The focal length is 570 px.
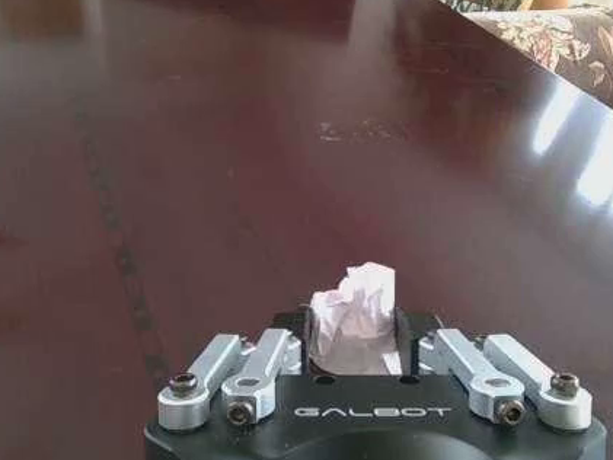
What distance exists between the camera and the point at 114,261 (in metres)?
0.251

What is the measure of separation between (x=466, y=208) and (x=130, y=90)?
0.722 ft

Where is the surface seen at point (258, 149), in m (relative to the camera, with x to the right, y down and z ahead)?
(-0.028, -0.047, 0.330)

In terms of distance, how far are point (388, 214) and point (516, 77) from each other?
235mm

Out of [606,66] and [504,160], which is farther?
[606,66]

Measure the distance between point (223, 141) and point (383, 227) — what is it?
4.28 inches

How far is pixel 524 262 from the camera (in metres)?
0.283

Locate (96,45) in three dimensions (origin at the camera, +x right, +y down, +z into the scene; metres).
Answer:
(-0.149, -0.132, 0.402)

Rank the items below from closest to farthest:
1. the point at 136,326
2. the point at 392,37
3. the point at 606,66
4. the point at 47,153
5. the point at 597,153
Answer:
the point at 136,326, the point at 47,153, the point at 597,153, the point at 392,37, the point at 606,66

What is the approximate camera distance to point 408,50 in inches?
18.51

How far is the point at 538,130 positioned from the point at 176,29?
28.2 centimetres

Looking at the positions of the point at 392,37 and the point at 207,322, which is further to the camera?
the point at 392,37

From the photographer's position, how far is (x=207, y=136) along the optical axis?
0.333 metres

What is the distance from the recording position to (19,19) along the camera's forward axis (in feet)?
1.375

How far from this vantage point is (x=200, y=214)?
0.281 meters

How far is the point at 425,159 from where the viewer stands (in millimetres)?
345

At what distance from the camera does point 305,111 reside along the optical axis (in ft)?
1.215
